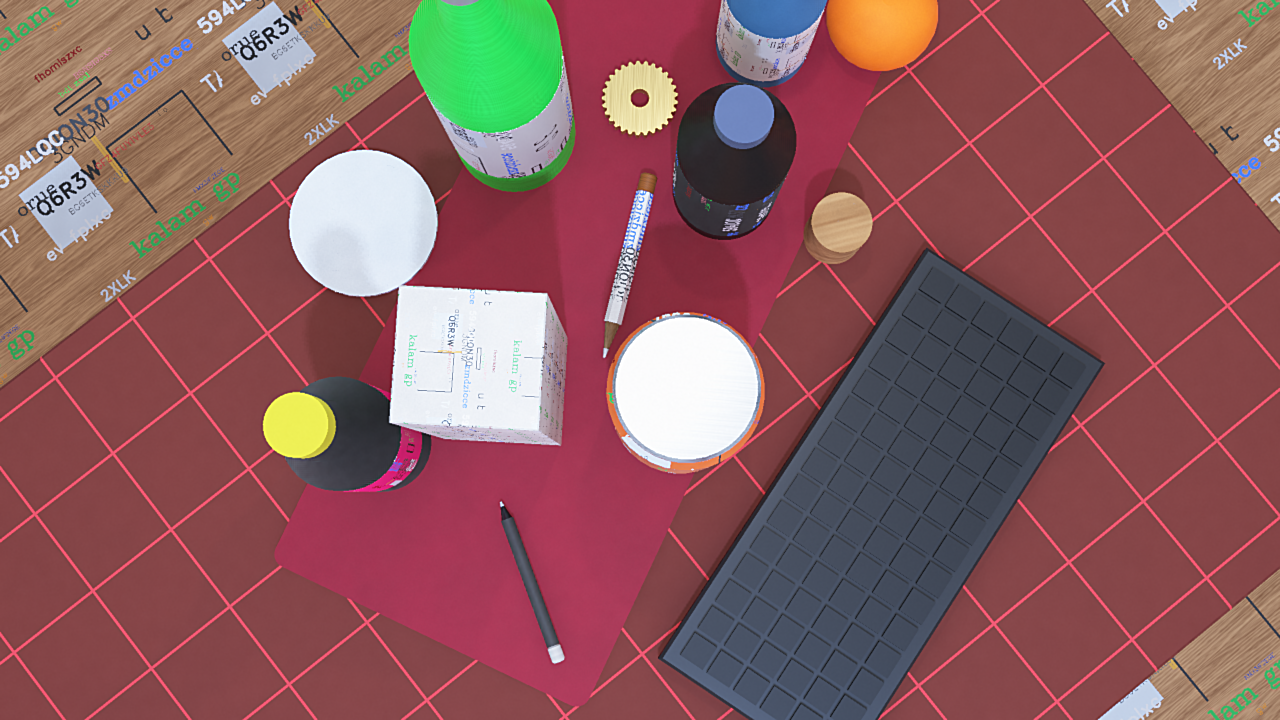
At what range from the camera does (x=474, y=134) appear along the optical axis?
781 mm

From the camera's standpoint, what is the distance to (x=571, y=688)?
0.895 meters

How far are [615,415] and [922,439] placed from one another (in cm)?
21.8

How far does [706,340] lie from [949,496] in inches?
8.56

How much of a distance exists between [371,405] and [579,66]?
0.289 m

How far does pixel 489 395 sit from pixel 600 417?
0.209 metres

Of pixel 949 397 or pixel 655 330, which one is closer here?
pixel 655 330

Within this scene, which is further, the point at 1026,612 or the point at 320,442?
the point at 1026,612

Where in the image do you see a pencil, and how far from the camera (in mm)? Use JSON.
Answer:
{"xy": [628, 257], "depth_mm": 909}

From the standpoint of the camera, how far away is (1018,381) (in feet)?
2.943

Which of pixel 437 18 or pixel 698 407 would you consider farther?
pixel 698 407

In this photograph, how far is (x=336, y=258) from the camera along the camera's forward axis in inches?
36.03

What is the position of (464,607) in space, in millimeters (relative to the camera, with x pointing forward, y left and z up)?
(899, 107, -151)

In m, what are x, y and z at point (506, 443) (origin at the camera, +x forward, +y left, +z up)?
(0.909, 0.082, -0.052)

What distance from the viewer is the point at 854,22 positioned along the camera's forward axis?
87.7cm

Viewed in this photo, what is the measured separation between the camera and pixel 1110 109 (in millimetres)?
930

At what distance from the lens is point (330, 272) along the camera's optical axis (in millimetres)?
914

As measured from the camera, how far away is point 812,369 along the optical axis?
3.001ft

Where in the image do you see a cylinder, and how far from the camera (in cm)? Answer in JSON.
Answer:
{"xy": [837, 228], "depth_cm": 87.6}
